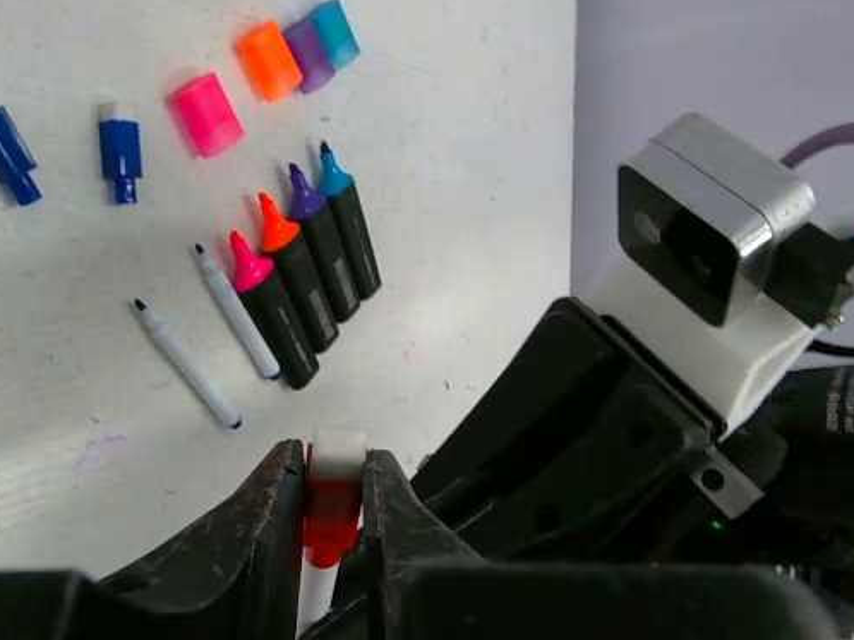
Q: The blue pen cap at column 330, row 18 and the pink cap at column 199, row 103: distance? Tell me briefly.
A: Straight line: 11.1 cm.
Q: From the camera, how far is the thin white pen at column 174, row 345? Tell me briefly.
A: It's 31.2 cm away.
Q: Estimate how far from the lens the pink cap at column 199, row 103 is. Tell me briefly.
A: Somewhere near 30.3 cm.
Q: How far from the camera would you say the blue pen cap at column 330, row 18 is? Tell me briefly.
A: Its depth is about 36.5 cm.
